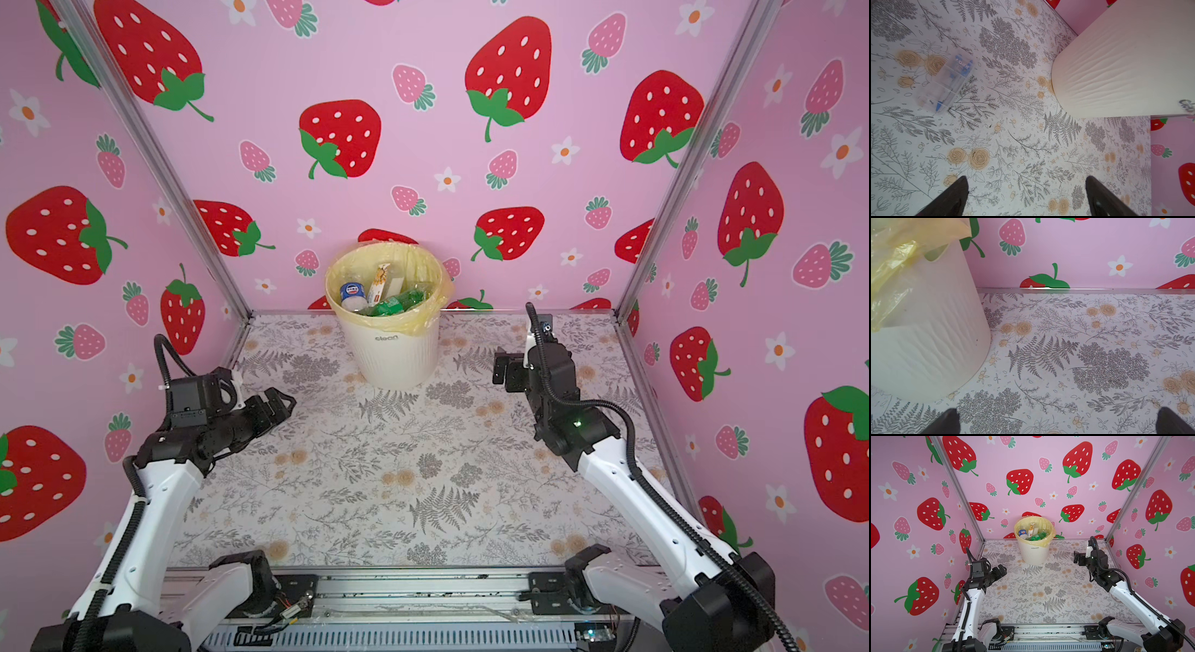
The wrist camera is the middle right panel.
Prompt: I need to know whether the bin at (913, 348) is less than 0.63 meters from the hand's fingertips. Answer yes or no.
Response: Yes.

